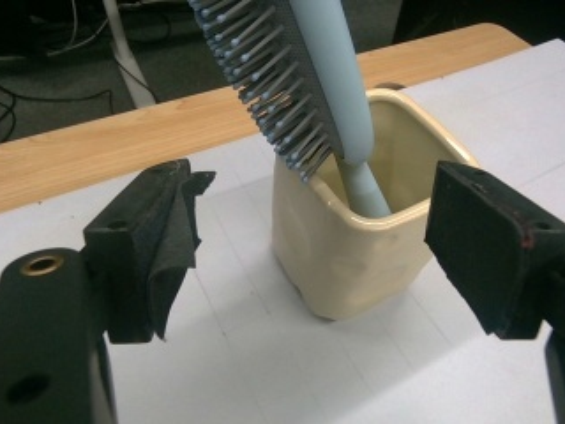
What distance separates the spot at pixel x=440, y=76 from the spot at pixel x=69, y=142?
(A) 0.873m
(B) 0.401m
B
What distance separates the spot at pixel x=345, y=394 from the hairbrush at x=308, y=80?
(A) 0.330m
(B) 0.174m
B
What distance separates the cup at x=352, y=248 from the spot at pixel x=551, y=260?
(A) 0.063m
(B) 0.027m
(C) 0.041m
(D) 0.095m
D
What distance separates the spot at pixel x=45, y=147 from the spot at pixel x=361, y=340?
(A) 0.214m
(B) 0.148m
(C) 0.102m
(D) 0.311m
D
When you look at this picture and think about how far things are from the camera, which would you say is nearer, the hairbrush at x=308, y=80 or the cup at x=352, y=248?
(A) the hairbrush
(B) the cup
A
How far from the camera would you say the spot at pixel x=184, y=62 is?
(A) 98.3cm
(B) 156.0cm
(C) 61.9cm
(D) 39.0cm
B
